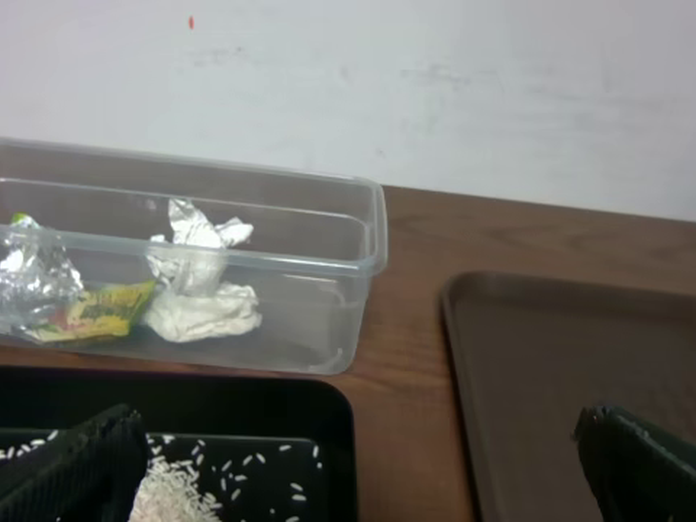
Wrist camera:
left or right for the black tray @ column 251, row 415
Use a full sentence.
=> To grasp the black tray @ column 251, row 415, the jaws have to slide left.
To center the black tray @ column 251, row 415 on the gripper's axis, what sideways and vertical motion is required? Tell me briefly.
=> Move 6.2 cm left and 12.6 cm down.
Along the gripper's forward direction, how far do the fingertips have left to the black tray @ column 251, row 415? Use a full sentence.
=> In the gripper's forward direction, the gap from the tips to the black tray @ column 251, row 415 measures 13.3 cm.
